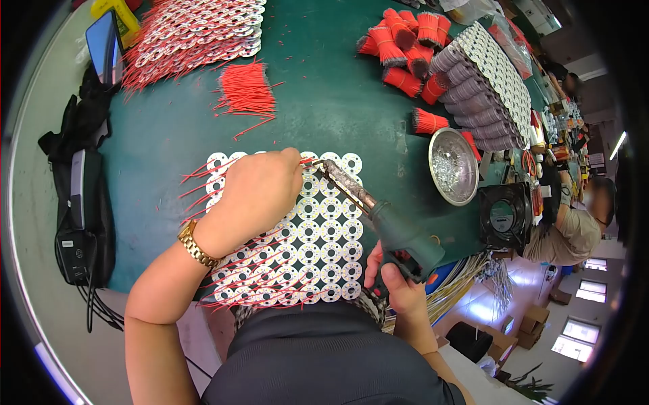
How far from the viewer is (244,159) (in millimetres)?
215

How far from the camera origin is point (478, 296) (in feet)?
4.27

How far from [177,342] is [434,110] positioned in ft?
1.92

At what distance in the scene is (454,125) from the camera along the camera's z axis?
0.34m

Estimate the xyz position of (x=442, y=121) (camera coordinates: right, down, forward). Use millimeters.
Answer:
(216, -127, 287)

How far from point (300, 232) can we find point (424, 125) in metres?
0.26

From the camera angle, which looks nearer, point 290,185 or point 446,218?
point 290,185

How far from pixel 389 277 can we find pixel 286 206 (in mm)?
130

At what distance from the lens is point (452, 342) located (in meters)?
1.07

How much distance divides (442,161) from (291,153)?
0.875 feet

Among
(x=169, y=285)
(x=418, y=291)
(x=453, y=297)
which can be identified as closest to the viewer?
(x=169, y=285)

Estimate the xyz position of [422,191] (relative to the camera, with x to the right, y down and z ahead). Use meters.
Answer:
(0.177, -0.008, 0.310)

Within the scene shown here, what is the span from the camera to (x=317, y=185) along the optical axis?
0.28 meters

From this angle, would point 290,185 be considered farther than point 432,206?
No

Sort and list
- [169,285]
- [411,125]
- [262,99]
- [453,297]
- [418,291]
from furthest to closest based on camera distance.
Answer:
[453,297]
[411,125]
[262,99]
[418,291]
[169,285]

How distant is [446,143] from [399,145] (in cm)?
10.3

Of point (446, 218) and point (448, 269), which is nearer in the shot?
point (446, 218)

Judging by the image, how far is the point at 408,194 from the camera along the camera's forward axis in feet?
1.00

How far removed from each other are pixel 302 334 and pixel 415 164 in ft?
1.00

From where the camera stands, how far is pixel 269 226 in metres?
0.21

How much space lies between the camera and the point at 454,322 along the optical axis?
1.22m

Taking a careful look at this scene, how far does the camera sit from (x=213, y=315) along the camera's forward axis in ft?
2.90

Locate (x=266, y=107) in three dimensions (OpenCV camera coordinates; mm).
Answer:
(-68, -124, 267)
